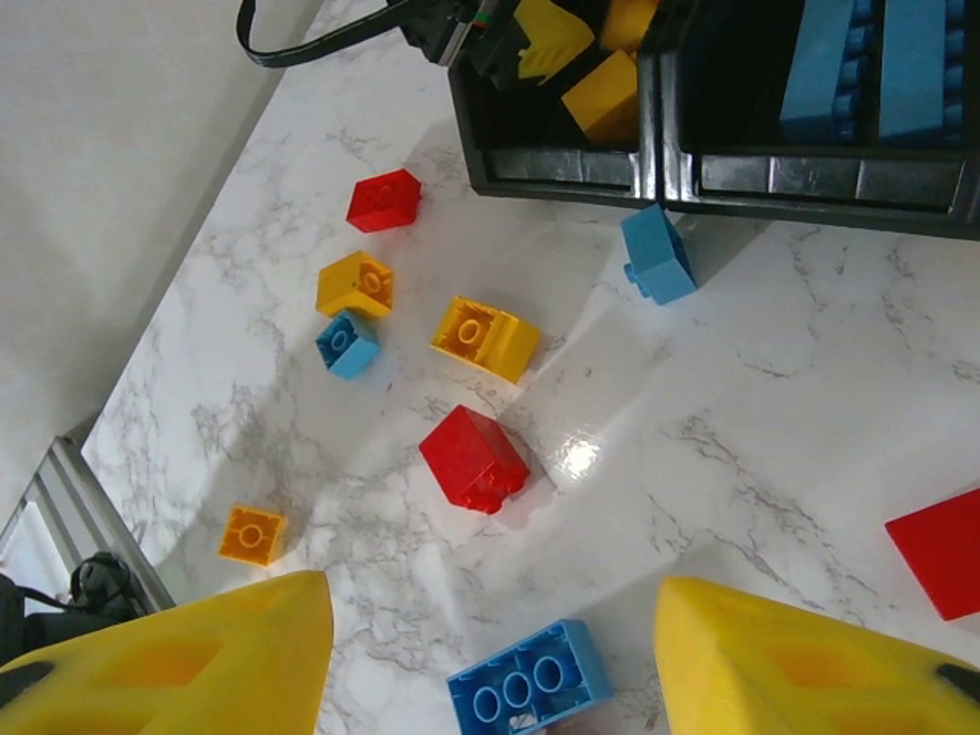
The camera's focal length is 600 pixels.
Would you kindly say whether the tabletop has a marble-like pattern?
Yes, it does.
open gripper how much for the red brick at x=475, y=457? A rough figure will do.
Approximately 49 millimeters.
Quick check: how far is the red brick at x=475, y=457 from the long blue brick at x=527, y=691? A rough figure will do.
They're about 100 millimeters apart.
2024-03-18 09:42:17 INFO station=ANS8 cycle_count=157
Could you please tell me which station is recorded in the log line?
The station recorded in the log line is ANS8.
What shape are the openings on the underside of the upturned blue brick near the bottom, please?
Round
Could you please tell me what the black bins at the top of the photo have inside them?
Yellow and blue bricks
